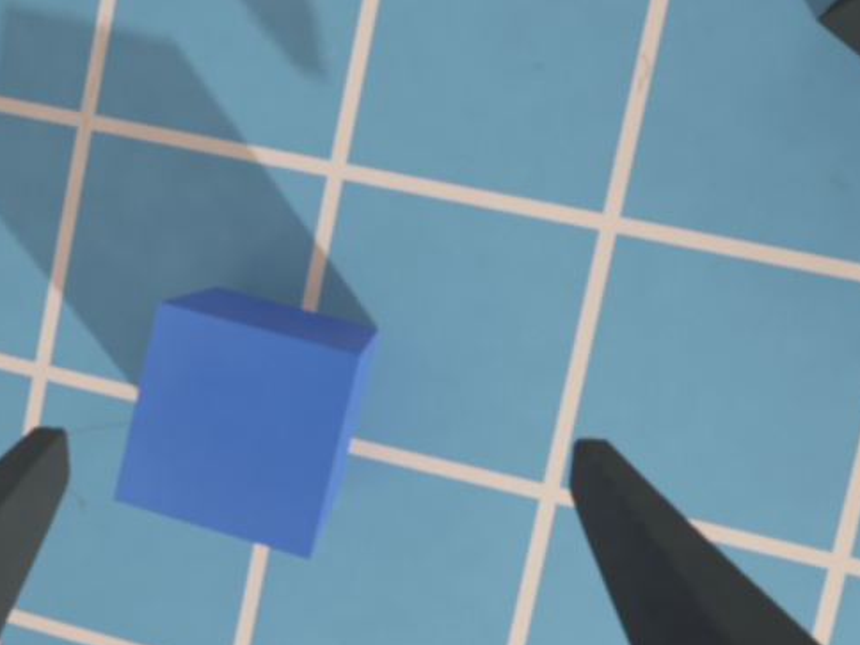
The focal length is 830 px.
the cube at (246, 416) horizontal offset from tool tip (cm; use signs: + is left):
+1.1
Wrist-cam up/down from the tool axis toward the spot at pixel (221, 324):
up
finger-to-spot at pixel (175, 612) gap (cm):
6.9
the spot at pixel (221, 324) L-R distance from jaws (cm; positive means left):
+1.5
